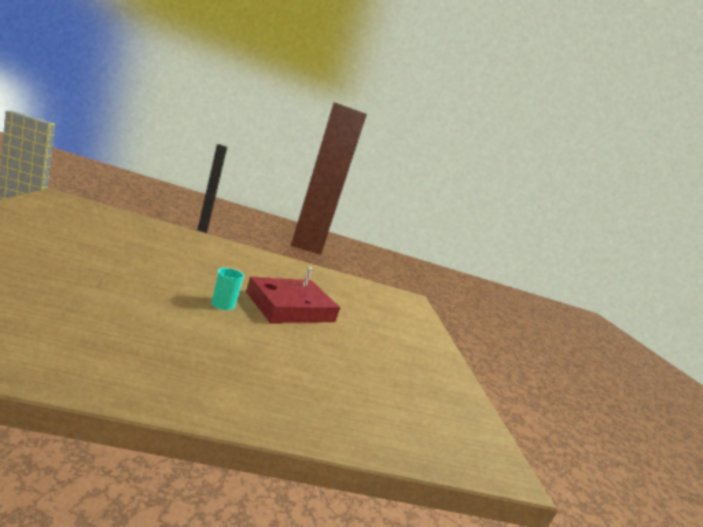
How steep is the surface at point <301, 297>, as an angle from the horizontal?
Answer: 1 deg.
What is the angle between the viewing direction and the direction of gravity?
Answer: 74 deg.
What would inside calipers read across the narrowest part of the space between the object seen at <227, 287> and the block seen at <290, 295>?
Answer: 3.3 cm.
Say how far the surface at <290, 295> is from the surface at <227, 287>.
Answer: 9.8 cm.
